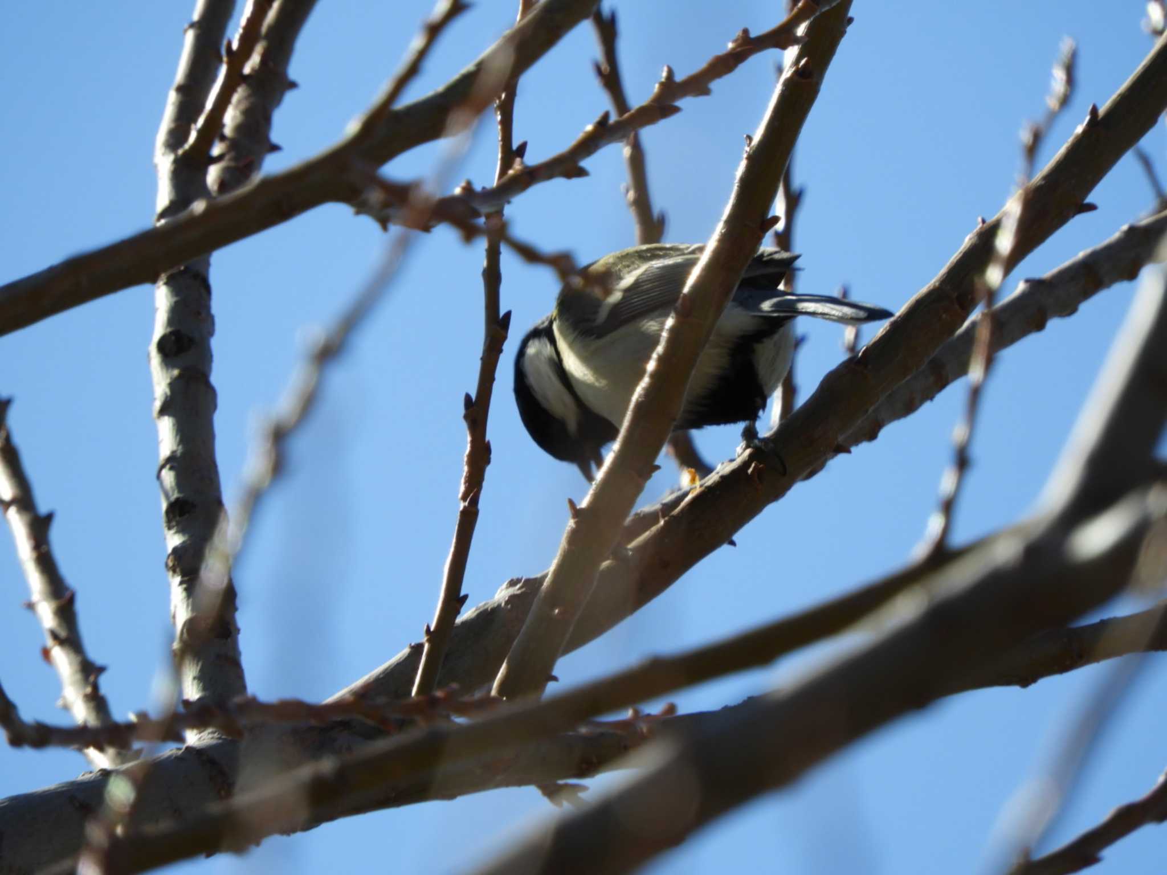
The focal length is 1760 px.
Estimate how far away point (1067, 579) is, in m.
0.233
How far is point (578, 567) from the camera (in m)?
0.329
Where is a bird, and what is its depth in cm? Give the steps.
Location: (627, 335)
Edge pixels: (515, 387), (886, 310)
Size in the image = √((886 − 515)² + (387 − 310)²) = 379 px
Physical size ≈ 11.3 cm
Depth = focal length × physical size ÷ size in the image = 1760 × 11.3 ÷ 379 = 52.5 cm
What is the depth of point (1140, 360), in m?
0.237
